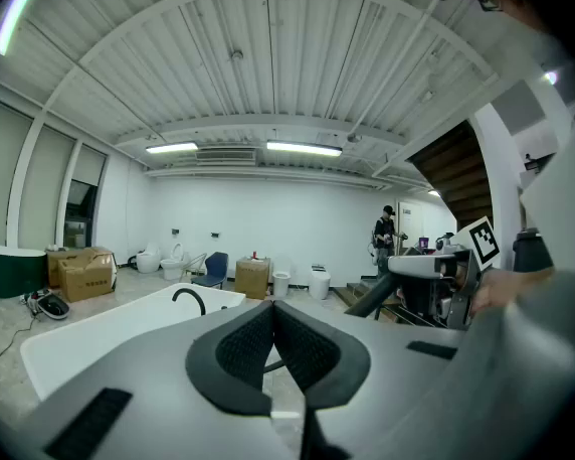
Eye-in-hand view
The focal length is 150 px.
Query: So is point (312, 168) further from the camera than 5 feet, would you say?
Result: yes
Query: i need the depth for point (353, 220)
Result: 11.9 feet
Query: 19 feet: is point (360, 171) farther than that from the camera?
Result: no
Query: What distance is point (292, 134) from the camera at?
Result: 7.8 feet
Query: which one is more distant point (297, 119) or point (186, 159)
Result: point (186, 159)
